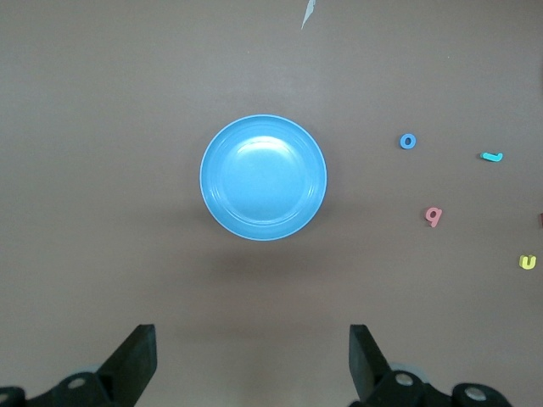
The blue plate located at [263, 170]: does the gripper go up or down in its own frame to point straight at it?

up

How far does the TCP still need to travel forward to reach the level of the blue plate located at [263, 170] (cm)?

37.1

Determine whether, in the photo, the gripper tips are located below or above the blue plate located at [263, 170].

below

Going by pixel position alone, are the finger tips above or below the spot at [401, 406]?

above

